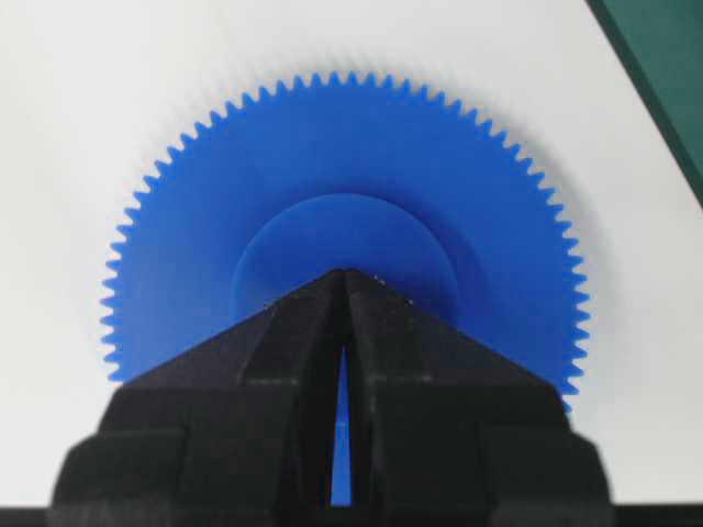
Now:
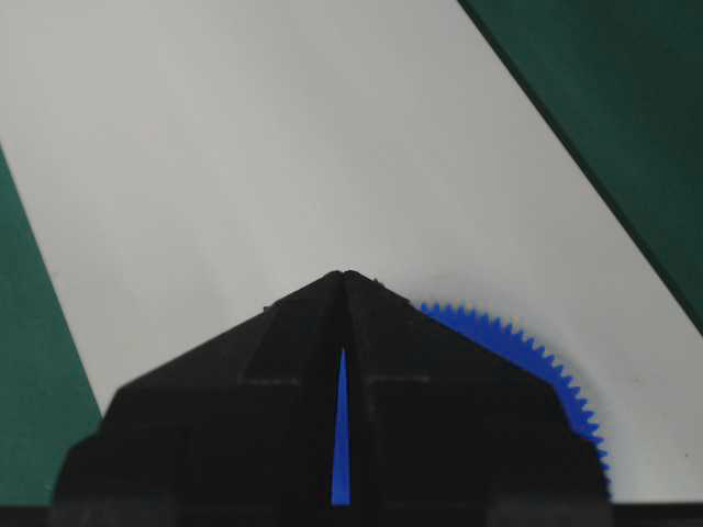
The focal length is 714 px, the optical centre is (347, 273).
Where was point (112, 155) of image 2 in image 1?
out of view
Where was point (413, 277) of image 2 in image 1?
hidden
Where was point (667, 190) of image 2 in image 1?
out of view
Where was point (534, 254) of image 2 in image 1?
[602, 298]
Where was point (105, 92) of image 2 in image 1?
out of view
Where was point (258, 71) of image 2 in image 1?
out of view
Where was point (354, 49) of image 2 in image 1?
out of view
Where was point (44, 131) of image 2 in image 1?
out of view
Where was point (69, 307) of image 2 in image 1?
out of view
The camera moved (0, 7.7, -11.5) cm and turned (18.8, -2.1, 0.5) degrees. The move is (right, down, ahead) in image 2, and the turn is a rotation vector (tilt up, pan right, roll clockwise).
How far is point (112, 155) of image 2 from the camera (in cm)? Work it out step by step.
In image 1: out of view, so can't triangulate
Depth ≈ 33.4 cm
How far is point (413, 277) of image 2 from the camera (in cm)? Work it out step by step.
In image 1: hidden, so can't triangulate
Depth ≈ 29.9 cm
